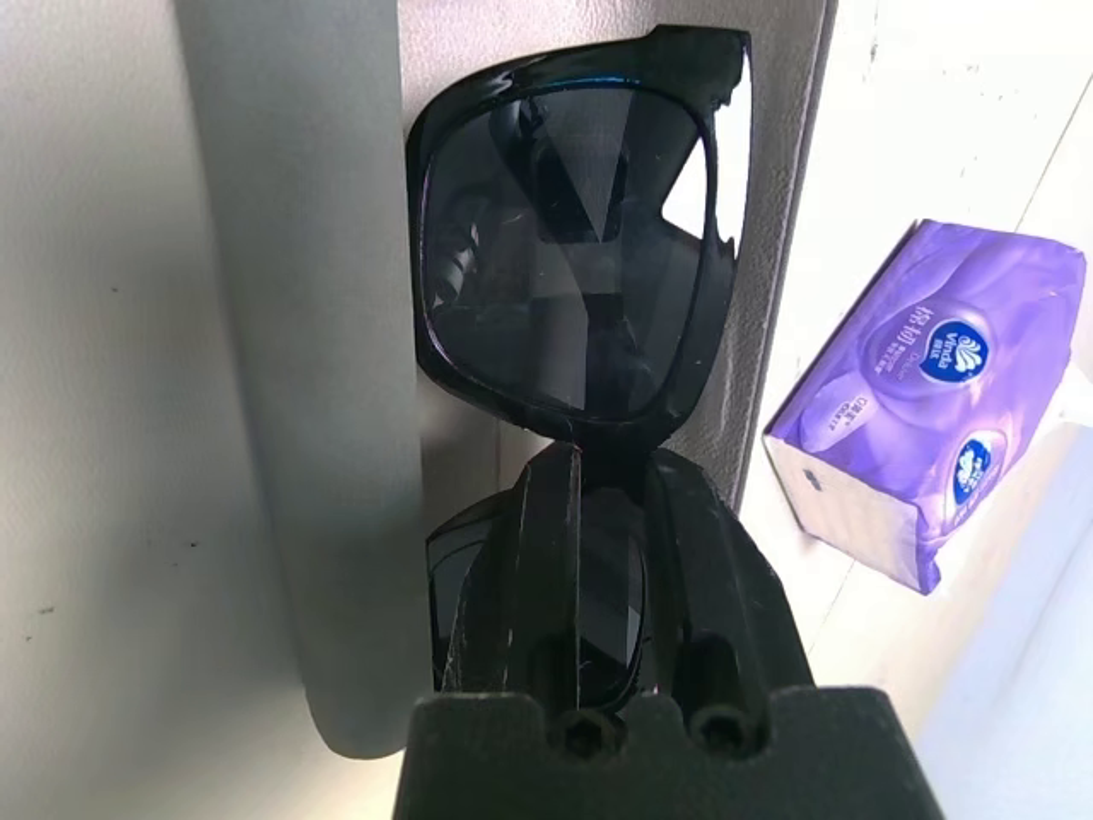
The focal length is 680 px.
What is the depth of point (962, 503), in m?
0.233
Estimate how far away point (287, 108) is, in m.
0.087
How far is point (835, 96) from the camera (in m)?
0.207
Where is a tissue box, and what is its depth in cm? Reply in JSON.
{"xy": [919, 405], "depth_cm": 23.4}
